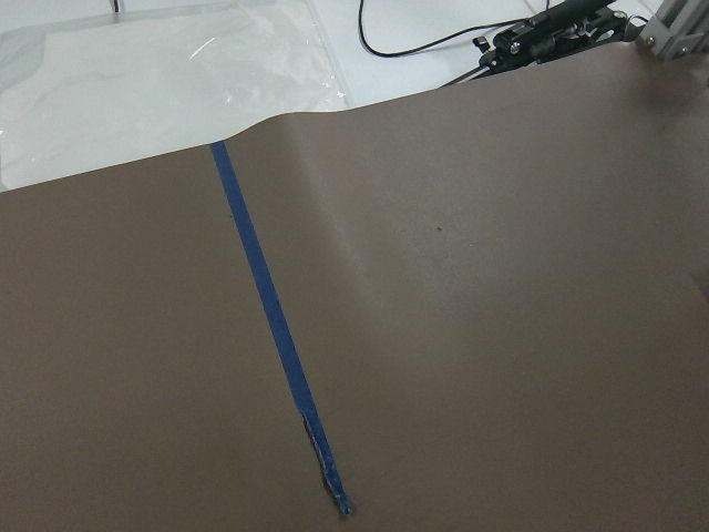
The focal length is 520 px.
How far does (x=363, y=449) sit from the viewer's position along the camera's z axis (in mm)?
279

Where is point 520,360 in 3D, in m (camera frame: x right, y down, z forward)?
(0.099, 0.055, 0.308)

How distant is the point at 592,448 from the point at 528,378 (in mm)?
49

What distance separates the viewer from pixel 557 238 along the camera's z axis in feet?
1.14

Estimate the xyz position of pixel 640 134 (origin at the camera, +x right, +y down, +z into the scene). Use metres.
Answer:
(0.220, -0.103, 0.396)

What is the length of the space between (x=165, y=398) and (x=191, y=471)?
0.139 feet

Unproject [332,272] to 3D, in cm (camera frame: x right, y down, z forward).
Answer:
(-1.4, 0.2, 32.6)

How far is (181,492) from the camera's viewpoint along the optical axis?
264mm

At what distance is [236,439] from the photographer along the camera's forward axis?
0.28 meters

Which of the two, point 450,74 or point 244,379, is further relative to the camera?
point 450,74

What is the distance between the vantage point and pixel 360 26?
590 millimetres

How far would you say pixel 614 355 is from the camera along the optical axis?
31.4 centimetres

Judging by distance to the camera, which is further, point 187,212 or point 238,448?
point 187,212

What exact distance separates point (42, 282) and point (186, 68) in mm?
314

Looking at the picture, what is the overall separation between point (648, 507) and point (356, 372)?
17.3 centimetres

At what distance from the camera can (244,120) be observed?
1.679ft

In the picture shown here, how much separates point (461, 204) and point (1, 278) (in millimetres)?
295

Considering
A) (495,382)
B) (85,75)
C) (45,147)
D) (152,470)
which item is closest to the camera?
(152,470)

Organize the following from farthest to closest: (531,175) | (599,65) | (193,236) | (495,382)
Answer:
(599,65) > (531,175) > (193,236) > (495,382)

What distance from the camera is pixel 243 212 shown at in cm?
34.0

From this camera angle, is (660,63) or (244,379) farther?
(660,63)

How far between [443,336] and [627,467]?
0.401ft

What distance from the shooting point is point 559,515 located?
27.1 centimetres
